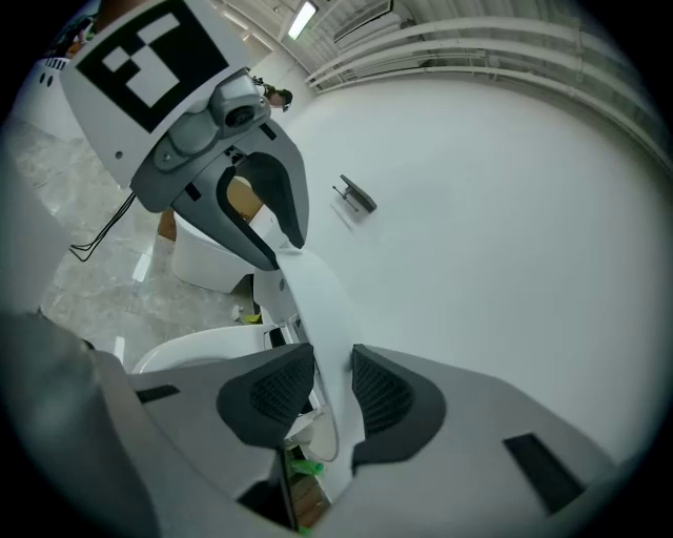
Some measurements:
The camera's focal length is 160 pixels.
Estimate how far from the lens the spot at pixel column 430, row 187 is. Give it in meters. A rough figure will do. 0.61 meters
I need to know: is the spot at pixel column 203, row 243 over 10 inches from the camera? Yes
